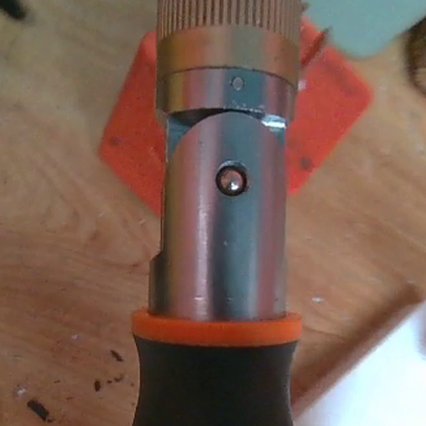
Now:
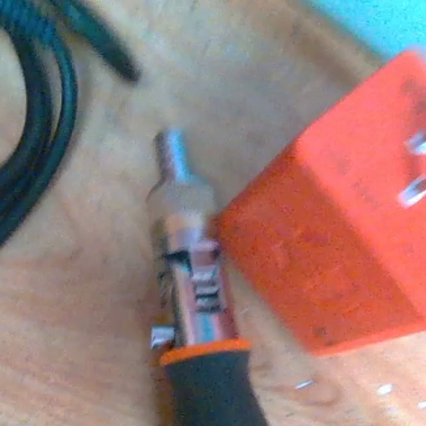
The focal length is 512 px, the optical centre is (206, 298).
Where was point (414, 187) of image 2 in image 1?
hidden
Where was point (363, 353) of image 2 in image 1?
hidden
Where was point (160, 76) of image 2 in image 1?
[46, 15]
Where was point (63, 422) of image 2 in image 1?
out of view
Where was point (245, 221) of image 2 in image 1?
[125, 130]
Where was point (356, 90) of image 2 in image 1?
out of view
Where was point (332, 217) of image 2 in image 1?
hidden
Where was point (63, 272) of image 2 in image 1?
out of view
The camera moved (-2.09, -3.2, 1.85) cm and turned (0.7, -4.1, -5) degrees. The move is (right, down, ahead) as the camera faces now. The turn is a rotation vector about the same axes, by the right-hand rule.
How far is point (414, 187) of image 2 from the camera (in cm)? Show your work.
Match in image 1: hidden, so can't triangulate
Depth by eye ≈ 12.9 cm
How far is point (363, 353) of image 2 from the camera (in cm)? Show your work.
Match in image 1: hidden, so can't triangulate
Depth by eye ≈ 18.5 cm
